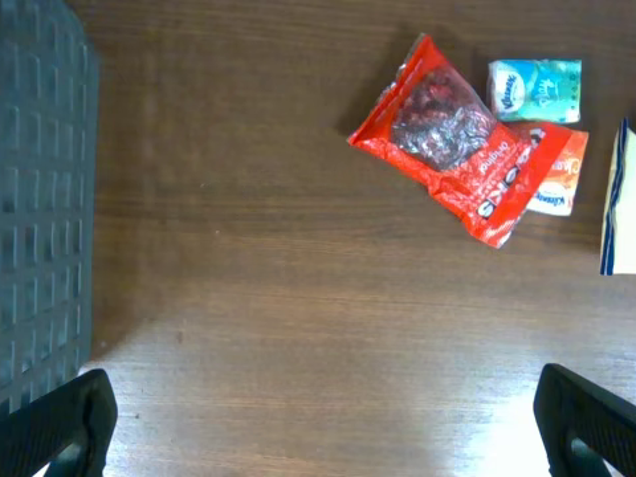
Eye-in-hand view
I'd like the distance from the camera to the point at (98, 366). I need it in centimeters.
The point at (98, 366) sits about 42.1 centimeters away.
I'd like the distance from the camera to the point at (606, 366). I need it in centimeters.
The point at (606, 366) sits about 40.9 centimeters away.
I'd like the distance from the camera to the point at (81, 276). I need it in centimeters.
The point at (81, 276) sits about 39.2 centimeters away.
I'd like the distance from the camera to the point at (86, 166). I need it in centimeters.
The point at (86, 166) sits about 38.7 centimeters away.
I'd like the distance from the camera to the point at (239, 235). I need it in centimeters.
The point at (239, 235) sits about 40.8 centimeters away.
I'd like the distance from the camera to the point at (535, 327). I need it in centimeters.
The point at (535, 327) sits about 40.8 centimeters away.
